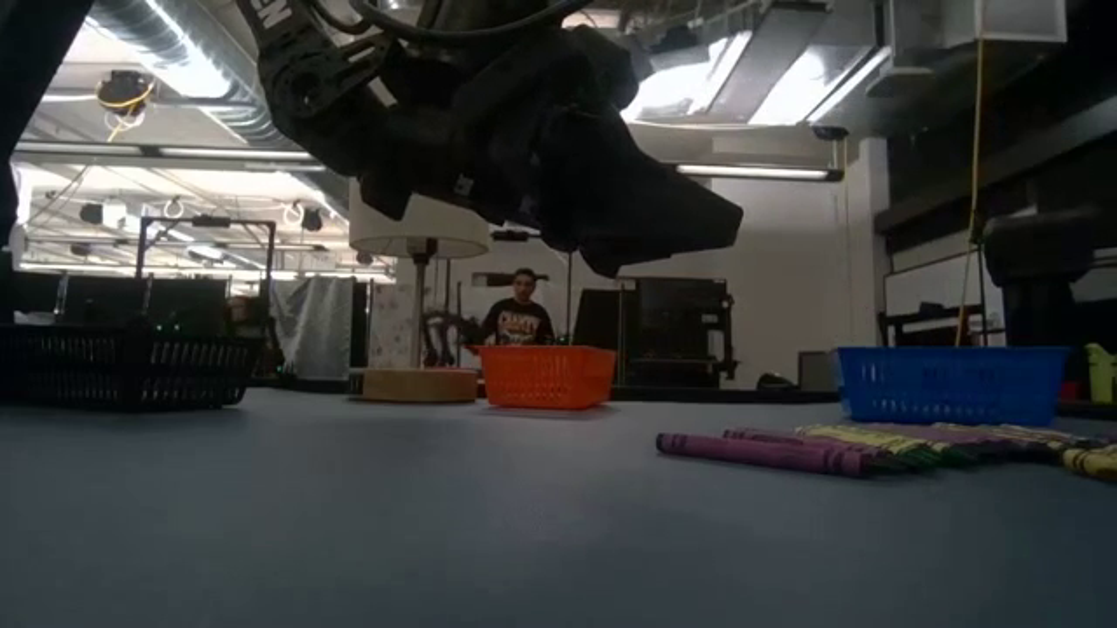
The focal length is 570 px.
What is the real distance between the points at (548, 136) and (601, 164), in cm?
3.4
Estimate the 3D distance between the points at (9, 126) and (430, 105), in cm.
30.6
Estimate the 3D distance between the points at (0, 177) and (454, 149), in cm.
33.9
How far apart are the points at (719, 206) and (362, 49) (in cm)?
21.5
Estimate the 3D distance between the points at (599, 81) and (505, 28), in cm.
7.1
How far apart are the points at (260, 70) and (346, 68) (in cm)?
5.6
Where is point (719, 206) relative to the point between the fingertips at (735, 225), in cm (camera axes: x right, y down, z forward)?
-1.2, -0.7, -1.4
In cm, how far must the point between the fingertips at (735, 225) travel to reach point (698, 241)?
2.3
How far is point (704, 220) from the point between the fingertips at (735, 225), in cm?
2.4
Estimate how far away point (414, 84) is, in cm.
34.2
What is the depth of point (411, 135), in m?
0.320
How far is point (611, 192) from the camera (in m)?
0.279
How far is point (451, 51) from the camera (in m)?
0.322
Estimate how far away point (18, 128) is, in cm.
39.3
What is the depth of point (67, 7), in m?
0.389
